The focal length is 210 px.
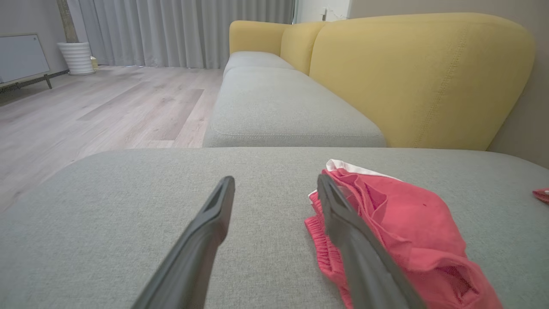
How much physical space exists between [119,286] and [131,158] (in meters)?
0.261

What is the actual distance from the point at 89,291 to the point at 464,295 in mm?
302

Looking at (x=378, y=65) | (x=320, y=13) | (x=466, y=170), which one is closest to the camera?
(x=466, y=170)

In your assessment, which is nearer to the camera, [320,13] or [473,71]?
[473,71]

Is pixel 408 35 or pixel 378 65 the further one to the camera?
pixel 378 65

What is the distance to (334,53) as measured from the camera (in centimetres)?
112.0

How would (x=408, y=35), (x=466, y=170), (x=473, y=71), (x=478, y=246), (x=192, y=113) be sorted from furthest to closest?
1. (x=192, y=113)
2. (x=408, y=35)
3. (x=473, y=71)
4. (x=466, y=170)
5. (x=478, y=246)

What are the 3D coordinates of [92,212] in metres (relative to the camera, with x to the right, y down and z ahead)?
(-0.228, 0.061, 0.254)

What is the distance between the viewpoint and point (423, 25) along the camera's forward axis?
593 mm

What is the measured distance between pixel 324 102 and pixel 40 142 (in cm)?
151.9

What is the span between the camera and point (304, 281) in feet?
0.639

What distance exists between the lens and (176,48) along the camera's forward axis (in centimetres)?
322.4

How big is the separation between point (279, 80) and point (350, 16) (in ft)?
3.449

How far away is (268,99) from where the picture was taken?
2.442ft

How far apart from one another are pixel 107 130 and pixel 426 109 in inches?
63.99

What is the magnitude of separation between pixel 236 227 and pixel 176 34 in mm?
3806

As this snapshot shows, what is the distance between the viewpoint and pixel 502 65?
1.635ft

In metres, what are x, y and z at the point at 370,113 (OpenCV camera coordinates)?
(0.367, -0.190, 0.797)

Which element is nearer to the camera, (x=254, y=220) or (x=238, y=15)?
(x=254, y=220)

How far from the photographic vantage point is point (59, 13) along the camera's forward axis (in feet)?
7.497

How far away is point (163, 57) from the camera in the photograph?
3.263 m

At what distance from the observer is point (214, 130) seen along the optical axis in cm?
59.2

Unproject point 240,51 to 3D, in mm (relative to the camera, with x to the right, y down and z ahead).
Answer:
(-412, -1366, 2539)
